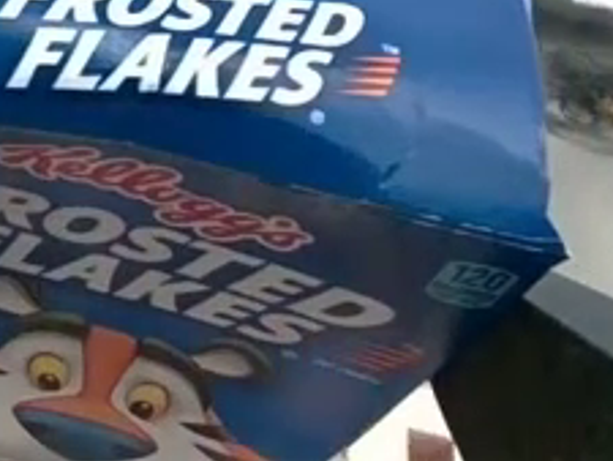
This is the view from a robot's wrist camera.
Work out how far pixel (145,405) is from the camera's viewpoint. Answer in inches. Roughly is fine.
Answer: 5
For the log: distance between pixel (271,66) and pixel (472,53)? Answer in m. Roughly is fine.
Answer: 0.02
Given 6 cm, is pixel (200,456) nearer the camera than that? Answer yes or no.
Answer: no
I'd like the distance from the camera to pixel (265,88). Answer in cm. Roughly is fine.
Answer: 8
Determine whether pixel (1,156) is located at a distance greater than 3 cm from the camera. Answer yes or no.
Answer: yes
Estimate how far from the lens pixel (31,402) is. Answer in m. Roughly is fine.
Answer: 0.12
